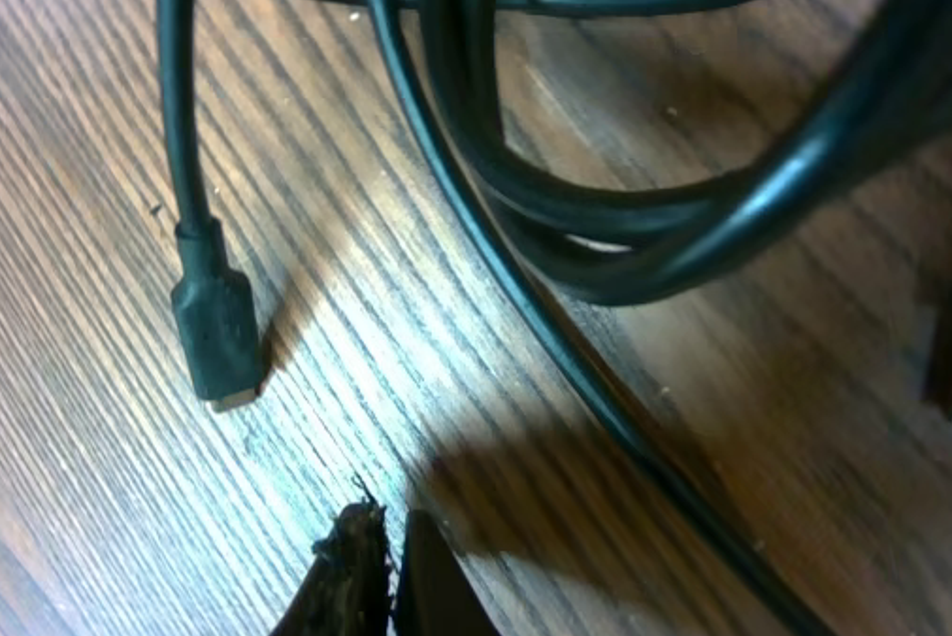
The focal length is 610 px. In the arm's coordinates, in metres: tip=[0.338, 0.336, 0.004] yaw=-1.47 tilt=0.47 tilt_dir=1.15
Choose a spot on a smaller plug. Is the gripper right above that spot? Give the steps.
Smaller plug: at (210, 295)
Where the gripper would land: (429, 501)
Error right in the image ≈ -0.038 m
Error up in the image ≈ 0.035 m
Image right, in the arm's axes = (cos(yaw), sin(yaw)) = (cos(-1.47), sin(-1.47)) = (0.101, -0.995)
Image up, in the arm's axes = (-sin(yaw), cos(yaw)) = (0.995, 0.101)
Move = error right × image right + error up × image up = -0.038 × (0.101, -0.995) + 0.035 × (0.995, 0.101) = (0.031, 0.041) m
Target = tip + move = (0.338, 0.336) + (0.031, 0.041) = (0.369, 0.377) m
Length of the move = √(0.031² + 0.041²) = 0.051 m
Lined up (within 0.02 m)? 0.051 ≥ 0.02, so no
